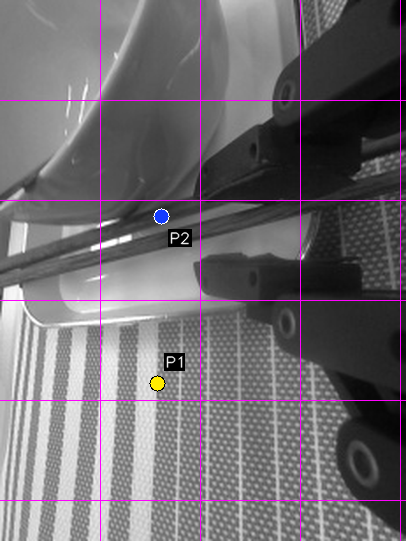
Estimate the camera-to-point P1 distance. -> 5.9 in
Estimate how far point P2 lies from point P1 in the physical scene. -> 2.6 in
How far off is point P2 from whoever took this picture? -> 5.1 in
